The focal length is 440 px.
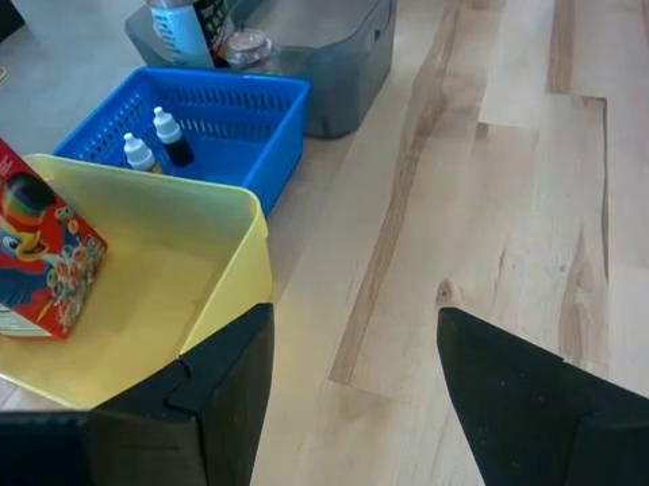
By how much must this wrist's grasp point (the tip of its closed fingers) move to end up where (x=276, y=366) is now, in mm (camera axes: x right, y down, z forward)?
(-35, 48, 131)

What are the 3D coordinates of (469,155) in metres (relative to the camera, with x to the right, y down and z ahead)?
(0.104, -0.063, 0.316)

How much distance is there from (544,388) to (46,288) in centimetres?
26.8

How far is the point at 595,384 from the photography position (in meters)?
0.07

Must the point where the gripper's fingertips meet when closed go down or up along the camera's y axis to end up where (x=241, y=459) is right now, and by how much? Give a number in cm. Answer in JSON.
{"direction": "down", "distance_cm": 1.9}

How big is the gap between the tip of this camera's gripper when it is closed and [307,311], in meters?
0.15

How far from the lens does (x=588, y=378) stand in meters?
0.07

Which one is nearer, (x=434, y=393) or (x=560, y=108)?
(x=434, y=393)

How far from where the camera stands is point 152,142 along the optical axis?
355 millimetres

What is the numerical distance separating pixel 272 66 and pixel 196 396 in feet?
1.03

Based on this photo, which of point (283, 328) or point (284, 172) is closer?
point (283, 328)

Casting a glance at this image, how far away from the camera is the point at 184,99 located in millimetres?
346

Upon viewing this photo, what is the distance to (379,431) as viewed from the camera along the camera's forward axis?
0.21m

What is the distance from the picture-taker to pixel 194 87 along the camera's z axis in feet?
1.09

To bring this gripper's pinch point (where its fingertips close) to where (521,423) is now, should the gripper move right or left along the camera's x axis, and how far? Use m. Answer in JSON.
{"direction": "right", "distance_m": 0.024}

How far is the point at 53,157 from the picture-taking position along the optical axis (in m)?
0.27

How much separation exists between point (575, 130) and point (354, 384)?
243 millimetres

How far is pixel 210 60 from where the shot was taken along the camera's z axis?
0.35m

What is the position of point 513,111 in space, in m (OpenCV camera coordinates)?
(0.144, -0.101, 0.337)

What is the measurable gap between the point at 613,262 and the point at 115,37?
2.79m

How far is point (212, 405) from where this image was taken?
0.06 m

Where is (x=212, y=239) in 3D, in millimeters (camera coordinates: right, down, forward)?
(-72, -2, 280)

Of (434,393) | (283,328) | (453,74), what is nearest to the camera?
(434,393)

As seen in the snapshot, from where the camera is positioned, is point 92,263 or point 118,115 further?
point 118,115

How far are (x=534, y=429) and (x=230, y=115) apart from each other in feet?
1.05

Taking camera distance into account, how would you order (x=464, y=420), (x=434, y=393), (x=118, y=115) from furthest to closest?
(x=118, y=115)
(x=434, y=393)
(x=464, y=420)

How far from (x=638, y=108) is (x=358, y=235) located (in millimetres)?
229
